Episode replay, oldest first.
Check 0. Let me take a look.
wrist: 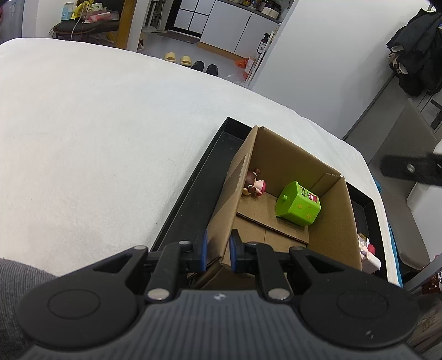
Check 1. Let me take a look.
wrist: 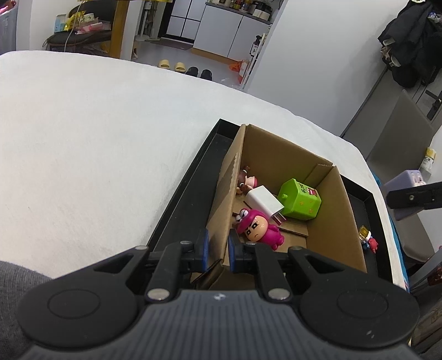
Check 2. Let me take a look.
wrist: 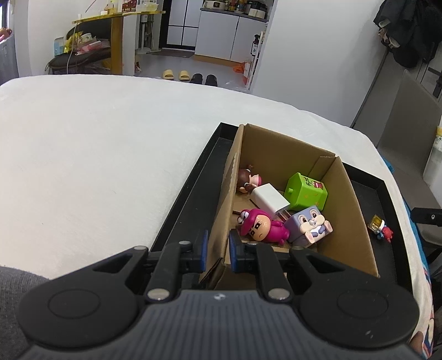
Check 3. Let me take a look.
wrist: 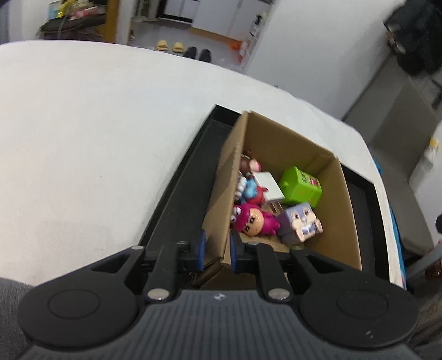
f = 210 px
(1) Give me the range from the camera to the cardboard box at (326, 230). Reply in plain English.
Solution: Seen from the camera, the cardboard box at (326, 230) lies at a depth of 24.8 cm.
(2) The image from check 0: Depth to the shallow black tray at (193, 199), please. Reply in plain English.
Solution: The photo places the shallow black tray at (193, 199) at a depth of 28.3 cm.
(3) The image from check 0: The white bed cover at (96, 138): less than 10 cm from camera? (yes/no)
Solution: No
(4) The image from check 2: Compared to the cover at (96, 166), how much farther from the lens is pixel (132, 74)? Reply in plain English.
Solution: From the viewpoint, pixel (132, 74) is farther than the cover at (96, 166) by approximately 138.7 cm.
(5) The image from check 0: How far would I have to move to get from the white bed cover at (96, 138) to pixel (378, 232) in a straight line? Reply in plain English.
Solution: Measured point to point, the white bed cover at (96, 138) and pixel (378, 232) are 60.9 cm apart.
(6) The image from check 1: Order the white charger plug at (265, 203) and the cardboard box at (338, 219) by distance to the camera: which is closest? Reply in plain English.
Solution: Of the white charger plug at (265, 203) and the cardboard box at (338, 219), the shallower in depth is the cardboard box.
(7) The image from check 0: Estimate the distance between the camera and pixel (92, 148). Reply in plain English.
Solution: The distance from the camera to pixel (92, 148) is 27.4 cm.
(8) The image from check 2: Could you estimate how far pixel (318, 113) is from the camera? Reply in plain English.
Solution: Pixel (318, 113) lies at roughly 155.6 cm from the camera.
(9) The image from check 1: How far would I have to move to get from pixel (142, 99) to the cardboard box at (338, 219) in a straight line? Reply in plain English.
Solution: As the crow flies, pixel (142, 99) to the cardboard box at (338, 219) is 46.0 cm.
